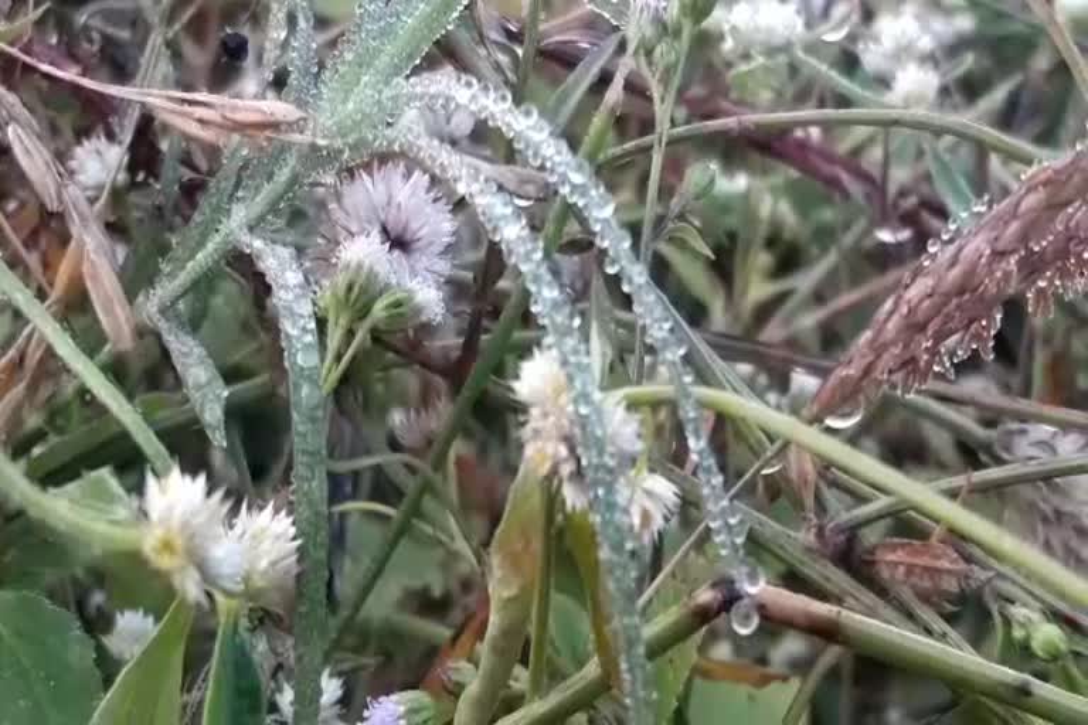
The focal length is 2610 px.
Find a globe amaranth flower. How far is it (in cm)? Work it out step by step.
Position in the image: (563, 428)
Edge pixels: (526, 360), (588, 504)
Span in pixels = sqrt((588 - 526)**2 + (504 - 360)**2) = 157 px
Physical span ~ 1.2 cm
Distance = focal length * physical span / span in pixels = 2610 * 1.2 / 157 = 19.9 cm
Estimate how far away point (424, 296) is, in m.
0.237
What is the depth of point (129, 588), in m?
0.242
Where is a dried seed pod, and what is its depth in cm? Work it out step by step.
Position in the image: (922, 568)
Edge pixels: (862, 554), (985, 582)
Span in pixels = sqrt((985 - 862)**2 + (582 - 554)**2) = 126 px
Physical span ~ 1.1 cm
Distance = focal length * physical span / span in pixels = 2610 * 1.1 / 126 = 22.8 cm
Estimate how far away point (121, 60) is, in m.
0.317
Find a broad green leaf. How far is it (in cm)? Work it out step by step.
Position in the image: (738, 701)
Edge pixels: (686, 704), (792, 700)
Span in pixels = sqrt((792 - 686)**2 + (704 - 700)**2) = 106 px
Physical span ~ 1.0 cm
Distance = focal length * physical span / span in pixels = 2610 * 1.0 / 106 = 24.6 cm
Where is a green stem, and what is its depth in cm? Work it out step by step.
Position in the image: (476, 378)
Edge pixels: (336, 642), (621, 72)
Span in pixels = sqrt((621 - 336)**2 + (642 - 72)**2) = 637 px
Physical span ~ 5.8 cm
Distance = focal length * physical span / span in pixels = 2610 * 5.8 / 637 = 23.8 cm
